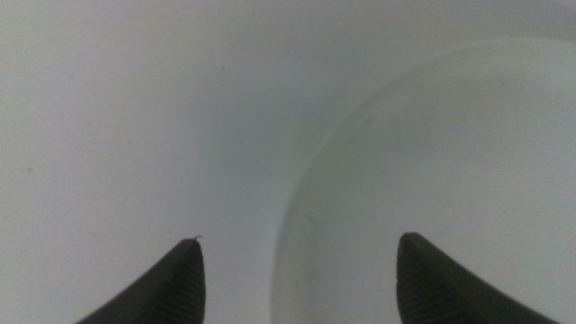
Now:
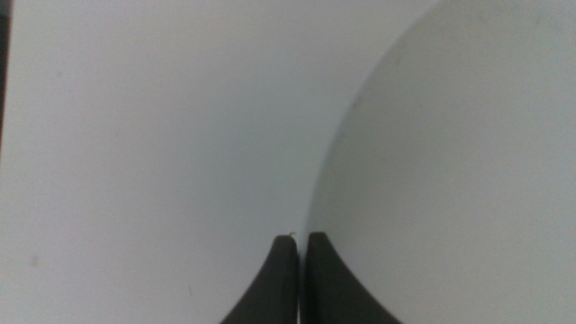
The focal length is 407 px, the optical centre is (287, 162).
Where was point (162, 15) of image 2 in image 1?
[170, 89]
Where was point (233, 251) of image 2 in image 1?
out of view
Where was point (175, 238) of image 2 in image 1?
out of view
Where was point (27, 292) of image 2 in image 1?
out of view
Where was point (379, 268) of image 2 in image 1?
out of view
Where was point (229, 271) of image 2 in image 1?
out of view
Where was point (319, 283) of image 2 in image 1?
on the gripper
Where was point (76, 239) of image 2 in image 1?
out of view
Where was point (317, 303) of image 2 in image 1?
on the gripper
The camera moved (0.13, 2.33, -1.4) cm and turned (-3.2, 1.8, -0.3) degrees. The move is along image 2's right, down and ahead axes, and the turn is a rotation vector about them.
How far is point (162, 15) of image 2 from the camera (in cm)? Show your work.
Match in image 1: (170, 89)
Lens distortion: small
Corrected for the turn = (170, 89) rotated by (3.2, -1.8, 0.3) degrees = (155, 64)
Shift in y = 64 − 15 = 49 px
Pixels from centre = 64 − 162 = -98 px
Depth = (focal length × move down − pixels from centre × move ahead) / shift = (407 × 2.33 − (-98) × (-1.4)) / 49 = (948.31 − 137.2) / 49 = 811.11 / 49 = 16.6 cm
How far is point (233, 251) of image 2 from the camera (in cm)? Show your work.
Match in image 1: out of view, so can't triangulate
Depth ≈ 18.6 cm
